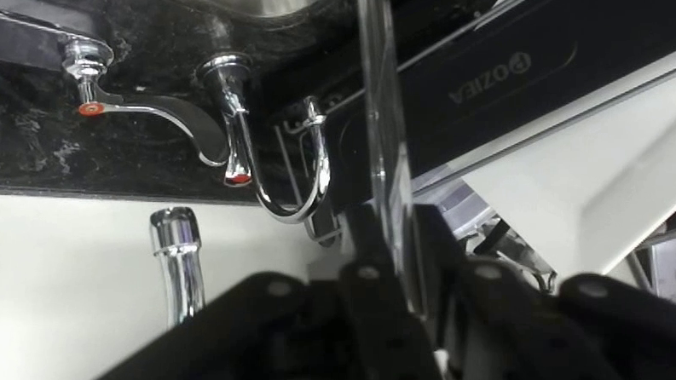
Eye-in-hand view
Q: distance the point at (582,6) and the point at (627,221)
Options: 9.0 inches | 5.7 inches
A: 5.7 inches
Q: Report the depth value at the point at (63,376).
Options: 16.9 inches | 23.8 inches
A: 16.9 inches
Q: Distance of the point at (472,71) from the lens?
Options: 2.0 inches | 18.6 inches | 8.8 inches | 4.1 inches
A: 18.6 inches
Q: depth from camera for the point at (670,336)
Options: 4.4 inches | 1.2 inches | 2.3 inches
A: 4.4 inches
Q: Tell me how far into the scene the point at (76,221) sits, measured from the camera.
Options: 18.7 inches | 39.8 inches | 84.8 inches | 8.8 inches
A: 18.7 inches
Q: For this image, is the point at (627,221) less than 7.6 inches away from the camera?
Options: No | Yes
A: No
